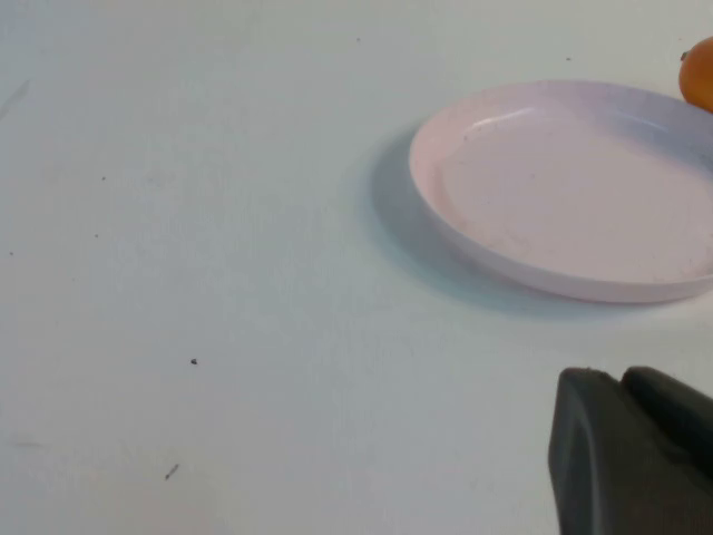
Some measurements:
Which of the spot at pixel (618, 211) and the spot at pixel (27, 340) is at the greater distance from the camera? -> Between the spot at pixel (618, 211) and the spot at pixel (27, 340), the object deeper in the scene is the spot at pixel (618, 211).
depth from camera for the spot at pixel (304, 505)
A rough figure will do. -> Measured from the camera, the spot at pixel (304, 505) is 23 cm away.
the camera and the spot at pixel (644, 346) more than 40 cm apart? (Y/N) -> N.
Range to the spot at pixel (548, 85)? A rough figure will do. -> The spot at pixel (548, 85) appears at a camera distance of 42 cm.
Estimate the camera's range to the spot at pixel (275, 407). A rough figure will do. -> The camera is separated from the spot at pixel (275, 407) by 26 cm.
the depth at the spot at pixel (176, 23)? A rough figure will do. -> The estimated depth of the spot at pixel (176, 23) from the camera is 53 cm.
